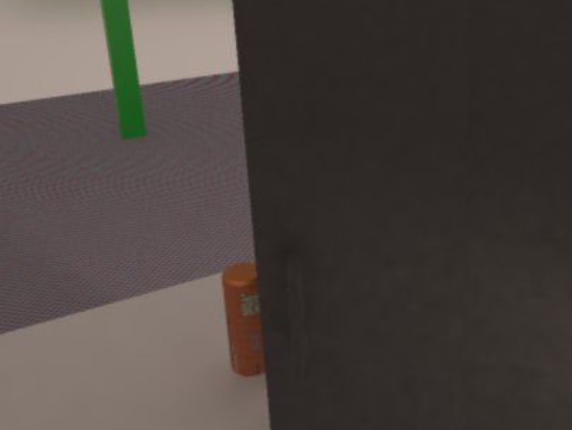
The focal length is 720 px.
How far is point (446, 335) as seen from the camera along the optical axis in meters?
0.61

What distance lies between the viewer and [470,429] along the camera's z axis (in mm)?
661

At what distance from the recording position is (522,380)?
64.0 cm

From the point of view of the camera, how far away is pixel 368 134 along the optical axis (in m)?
0.53

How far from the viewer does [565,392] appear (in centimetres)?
64.8

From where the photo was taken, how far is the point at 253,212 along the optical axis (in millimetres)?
554

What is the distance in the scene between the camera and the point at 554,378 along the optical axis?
641mm

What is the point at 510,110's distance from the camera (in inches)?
21.06
